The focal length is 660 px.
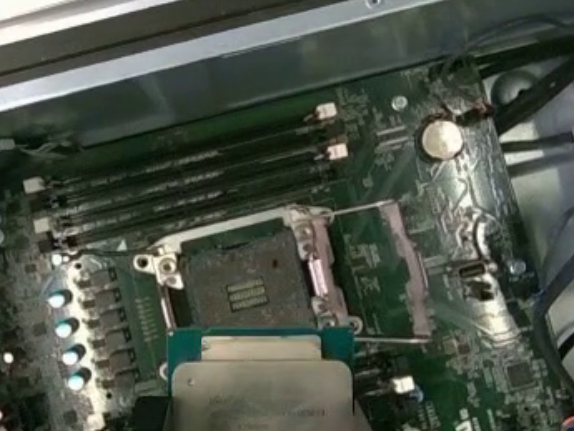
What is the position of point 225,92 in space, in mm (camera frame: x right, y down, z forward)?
(-28, -55, 291)

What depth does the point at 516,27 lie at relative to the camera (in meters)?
0.323

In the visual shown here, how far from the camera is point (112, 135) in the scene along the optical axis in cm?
32.9

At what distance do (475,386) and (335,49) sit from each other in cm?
18.5

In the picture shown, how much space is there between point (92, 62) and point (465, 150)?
0.709 ft

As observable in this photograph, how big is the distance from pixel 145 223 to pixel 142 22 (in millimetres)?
159

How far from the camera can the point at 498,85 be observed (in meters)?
0.361

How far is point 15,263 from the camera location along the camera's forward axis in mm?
324

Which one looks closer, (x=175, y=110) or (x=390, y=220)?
(x=175, y=110)

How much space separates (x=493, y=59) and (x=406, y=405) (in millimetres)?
184

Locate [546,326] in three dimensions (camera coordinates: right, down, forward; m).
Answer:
(0.124, 0.053, 0.332)

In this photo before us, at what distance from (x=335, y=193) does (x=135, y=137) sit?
10.5 centimetres

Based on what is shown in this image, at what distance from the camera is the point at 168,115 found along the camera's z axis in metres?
0.317

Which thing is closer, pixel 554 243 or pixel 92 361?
pixel 92 361

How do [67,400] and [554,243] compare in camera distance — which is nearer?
[67,400]

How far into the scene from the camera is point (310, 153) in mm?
332

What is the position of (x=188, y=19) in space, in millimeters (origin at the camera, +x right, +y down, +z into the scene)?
(-28, -56, 184)

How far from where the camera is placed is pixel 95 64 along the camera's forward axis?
0.182m

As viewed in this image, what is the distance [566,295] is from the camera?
359mm

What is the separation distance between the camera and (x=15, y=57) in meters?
0.181

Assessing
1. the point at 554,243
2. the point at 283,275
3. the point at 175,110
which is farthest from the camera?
the point at 554,243

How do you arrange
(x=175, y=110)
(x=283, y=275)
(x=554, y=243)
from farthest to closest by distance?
1. (x=554, y=243)
2. (x=283, y=275)
3. (x=175, y=110)

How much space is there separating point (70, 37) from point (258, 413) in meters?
0.115
